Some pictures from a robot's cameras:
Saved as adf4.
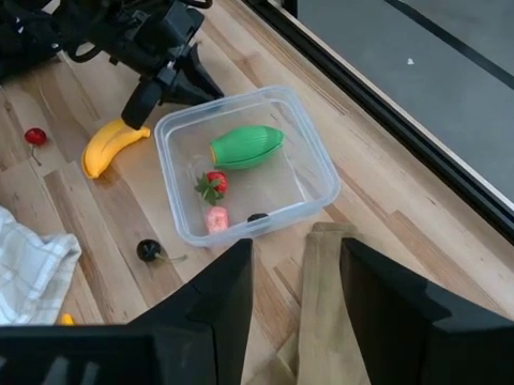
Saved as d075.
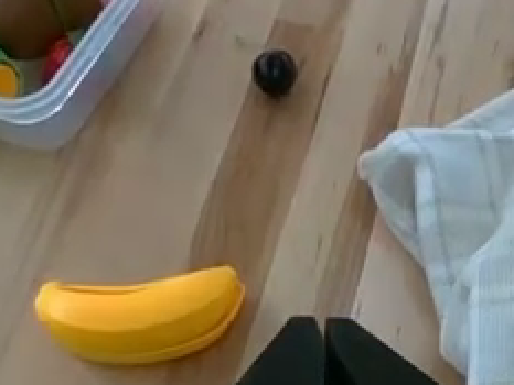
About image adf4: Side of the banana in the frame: left.
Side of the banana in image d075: left.
